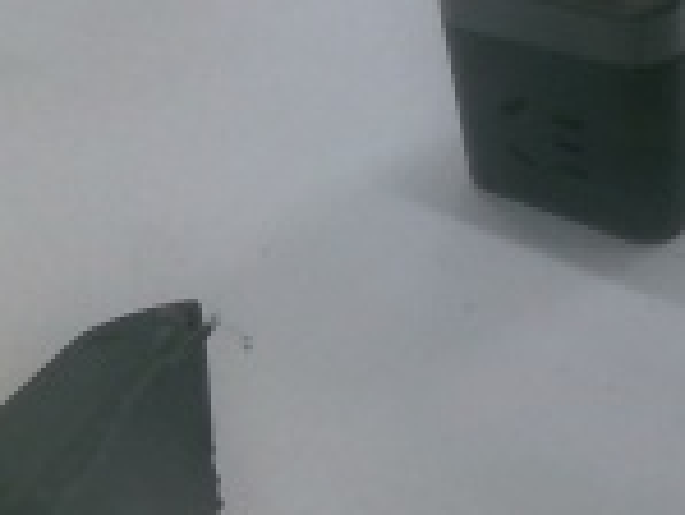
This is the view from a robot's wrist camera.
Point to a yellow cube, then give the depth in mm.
Yellow cube not visible.
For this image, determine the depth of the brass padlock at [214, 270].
Not in the image.
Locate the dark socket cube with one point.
[613, 57]
